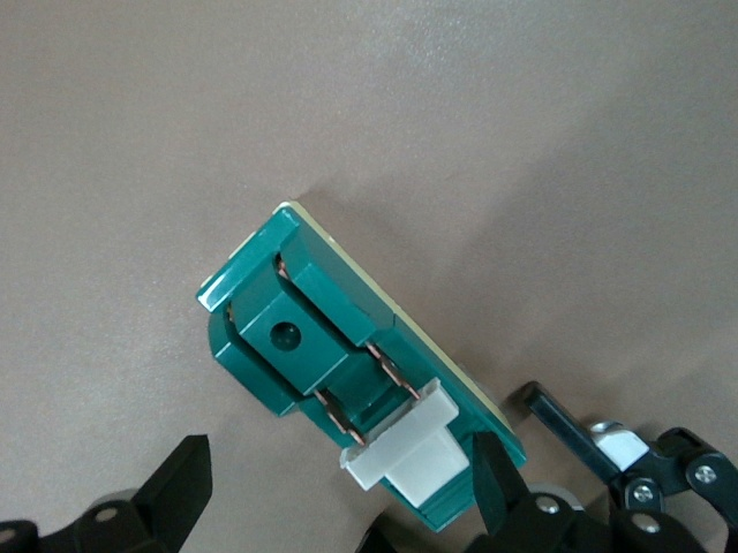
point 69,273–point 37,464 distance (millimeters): 84
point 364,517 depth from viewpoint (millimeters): 185
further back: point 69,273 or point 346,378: point 69,273
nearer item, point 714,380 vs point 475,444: point 475,444
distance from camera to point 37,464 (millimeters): 184
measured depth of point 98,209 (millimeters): 163
